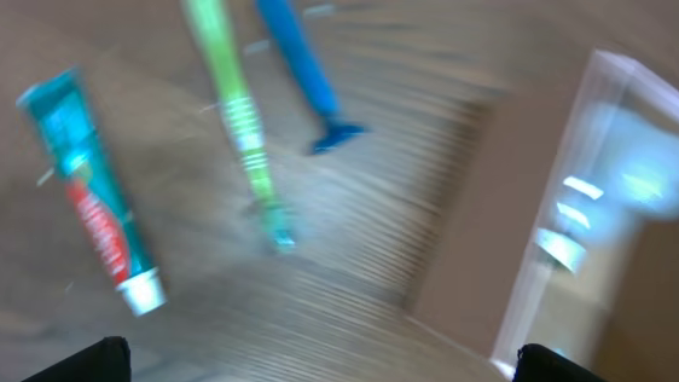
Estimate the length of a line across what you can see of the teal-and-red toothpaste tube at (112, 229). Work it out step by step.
Real size ≈ 14.9 cm
Edge pixels: (44, 81), (150, 311)
Size in the image = sqrt((150 - 44)^2 + (311 - 81)^2) = 253 px
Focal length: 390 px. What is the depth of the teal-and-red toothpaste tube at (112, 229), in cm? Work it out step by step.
Distance from the camera = focal length * real size / size in the image = 390 * 14.9 / 253 = 23.0 cm
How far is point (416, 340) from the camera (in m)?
0.30
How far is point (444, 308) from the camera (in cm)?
25.8
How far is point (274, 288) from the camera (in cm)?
27.2
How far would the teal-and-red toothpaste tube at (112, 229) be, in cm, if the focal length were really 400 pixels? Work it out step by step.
Distance from the camera = focal length * real size / size in the image = 400 * 14.9 / 253 = 23.6 cm
